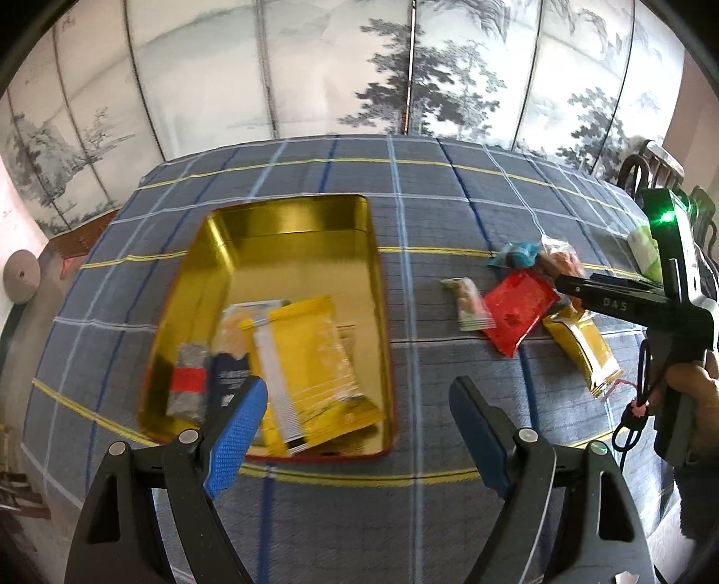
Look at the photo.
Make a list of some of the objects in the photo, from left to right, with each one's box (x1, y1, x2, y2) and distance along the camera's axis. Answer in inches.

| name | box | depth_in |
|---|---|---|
| gold metal tray | [138, 195, 395, 462] | 11.2 |
| grey and red packet | [166, 343, 209, 425] | 6.2 |
| dark blue snack packet | [208, 353, 251, 415] | 7.3 |
| yellow snack packet | [240, 296, 385, 456] | 6.2 |
| clear plastic snack packet | [440, 277, 495, 331] | 8.3 |
| red snack packet | [484, 270, 560, 357] | 9.0 |
| blue candy wrapper | [488, 242, 542, 270] | 9.4 |
| yellow snack packet | [542, 305, 622, 398] | 7.8 |

